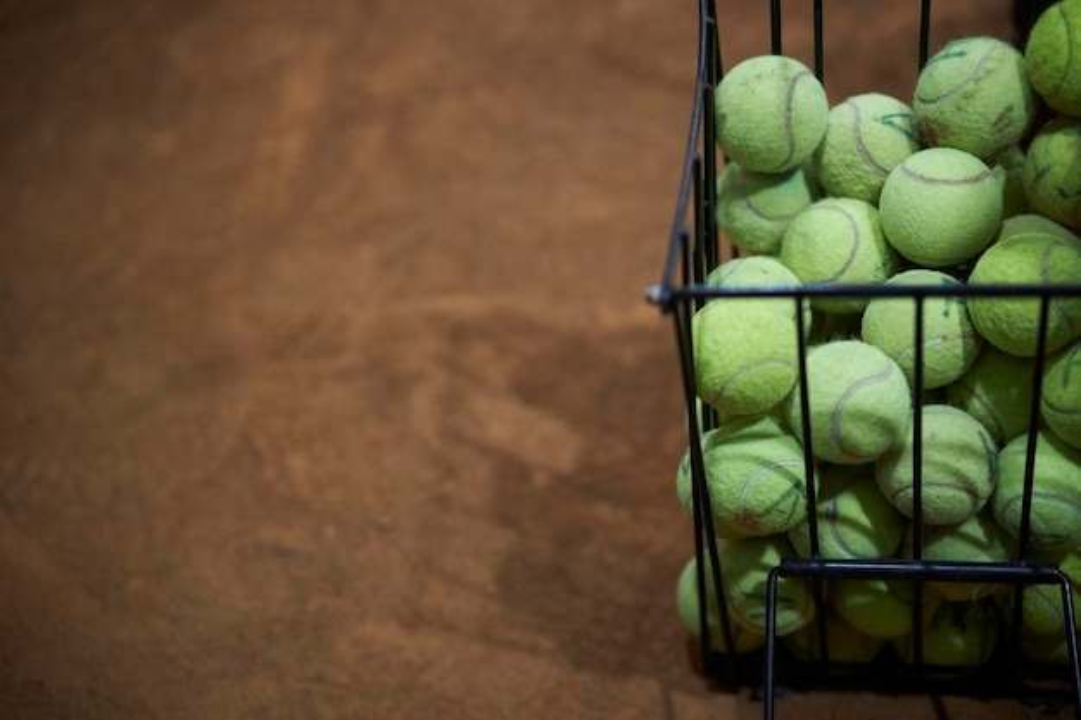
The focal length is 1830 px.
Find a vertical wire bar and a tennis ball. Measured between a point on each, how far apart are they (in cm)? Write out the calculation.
Vertical wire bar: at (919, 480), depth ≈ 89.2 cm
Tennis ball: at (750, 477), depth ≈ 92.1 cm
Difference across the image ≈ 7.9 cm
Depth difference = 92.1 − 89.2 = 2.9 cm
Total distance = √(difference across the image² + depth difference²) = √(7.9² + 2.9²) = 8.4 cm
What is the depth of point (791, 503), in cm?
92.3
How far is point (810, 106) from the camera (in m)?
0.956
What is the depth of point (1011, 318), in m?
0.888
